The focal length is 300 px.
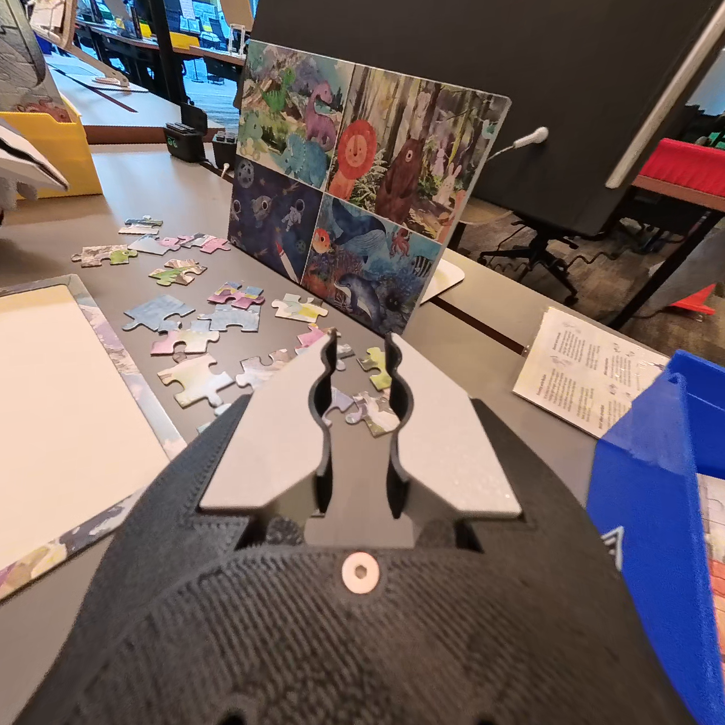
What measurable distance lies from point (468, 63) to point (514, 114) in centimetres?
6.1

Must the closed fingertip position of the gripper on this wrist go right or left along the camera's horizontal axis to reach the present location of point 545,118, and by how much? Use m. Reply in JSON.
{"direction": "right", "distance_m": 0.147}

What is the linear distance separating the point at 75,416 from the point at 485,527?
0.285 meters

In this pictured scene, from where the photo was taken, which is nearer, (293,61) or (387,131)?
(387,131)

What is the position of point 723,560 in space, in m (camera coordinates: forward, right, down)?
(0.190, 0.225, 0.123)

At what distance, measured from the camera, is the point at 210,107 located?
4.077 meters

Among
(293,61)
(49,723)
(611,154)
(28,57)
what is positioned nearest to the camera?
(49,723)

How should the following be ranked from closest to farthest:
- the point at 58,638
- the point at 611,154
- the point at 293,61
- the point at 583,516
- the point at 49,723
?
1. the point at 49,723
2. the point at 583,516
3. the point at 58,638
4. the point at 611,154
5. the point at 293,61

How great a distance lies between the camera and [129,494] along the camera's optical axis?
19.2 cm

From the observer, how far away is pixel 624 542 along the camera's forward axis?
0.169m

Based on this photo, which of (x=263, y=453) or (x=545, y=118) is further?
(x=545, y=118)

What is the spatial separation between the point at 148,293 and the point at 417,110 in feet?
1.061

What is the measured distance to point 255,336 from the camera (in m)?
0.313

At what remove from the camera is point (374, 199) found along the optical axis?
30.5cm

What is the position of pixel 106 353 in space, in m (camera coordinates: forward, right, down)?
(0.267, -0.225, -0.008)

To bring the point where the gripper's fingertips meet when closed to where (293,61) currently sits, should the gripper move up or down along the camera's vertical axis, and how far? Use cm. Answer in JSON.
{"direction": "up", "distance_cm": 29.5}

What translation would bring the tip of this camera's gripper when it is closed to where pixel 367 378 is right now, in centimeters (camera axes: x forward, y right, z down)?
(14.2, 0.5, 3.0)

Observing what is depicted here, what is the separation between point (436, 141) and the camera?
26.0cm

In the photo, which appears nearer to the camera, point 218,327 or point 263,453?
point 263,453

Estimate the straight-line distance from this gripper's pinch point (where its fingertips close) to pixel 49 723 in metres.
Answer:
0.135

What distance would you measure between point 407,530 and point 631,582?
0.115 m

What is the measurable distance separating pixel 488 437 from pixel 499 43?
335mm

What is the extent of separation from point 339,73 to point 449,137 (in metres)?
0.134

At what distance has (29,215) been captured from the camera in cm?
40.7

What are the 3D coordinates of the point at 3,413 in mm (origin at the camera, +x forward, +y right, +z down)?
(216, -255, 36)

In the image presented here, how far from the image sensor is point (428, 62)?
27.5 centimetres

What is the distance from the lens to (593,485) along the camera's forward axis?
0.241m
